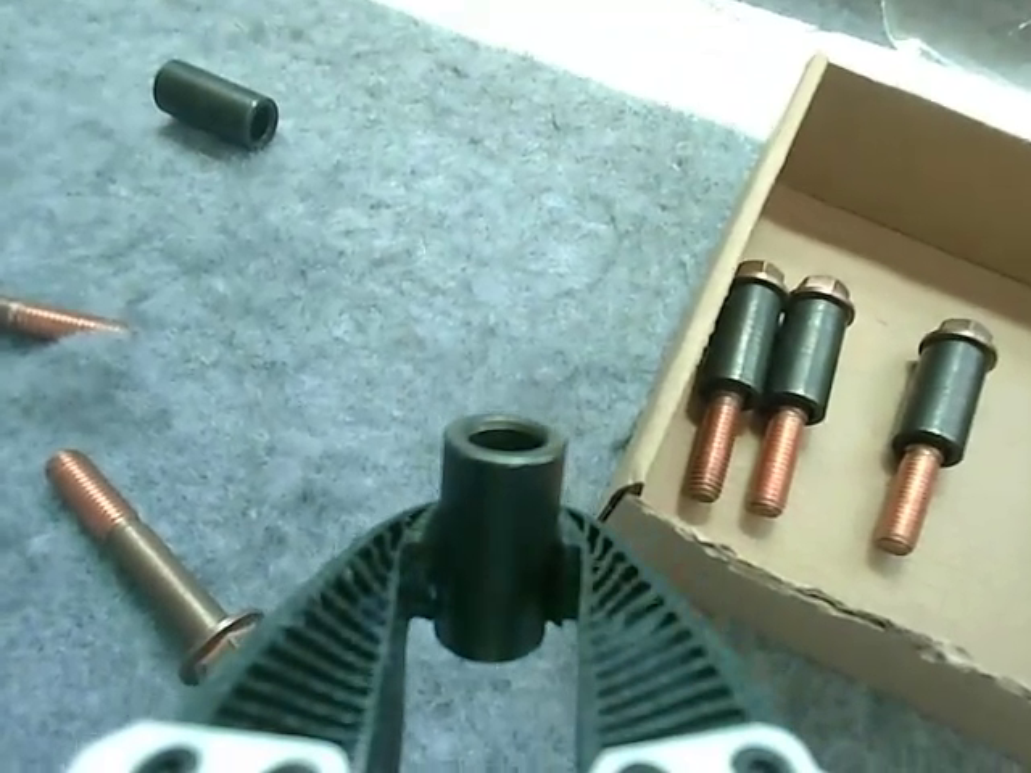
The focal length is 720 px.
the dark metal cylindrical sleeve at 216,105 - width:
17 mm
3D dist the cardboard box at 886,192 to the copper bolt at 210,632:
236 mm
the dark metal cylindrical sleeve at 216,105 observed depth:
228 mm
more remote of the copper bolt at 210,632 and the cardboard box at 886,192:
the cardboard box
